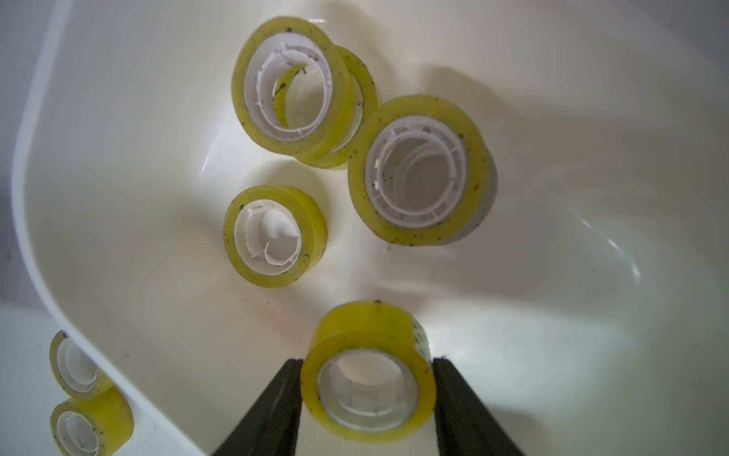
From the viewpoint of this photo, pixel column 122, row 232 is 0.116 metres away.
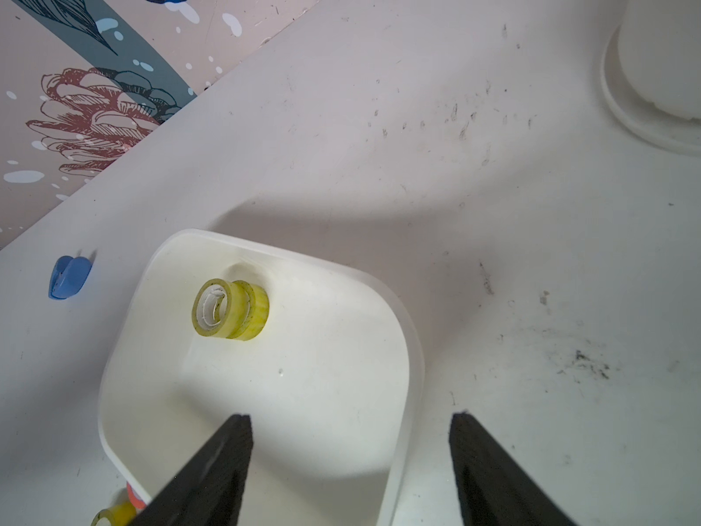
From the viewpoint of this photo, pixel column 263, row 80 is 0.365 metres away.
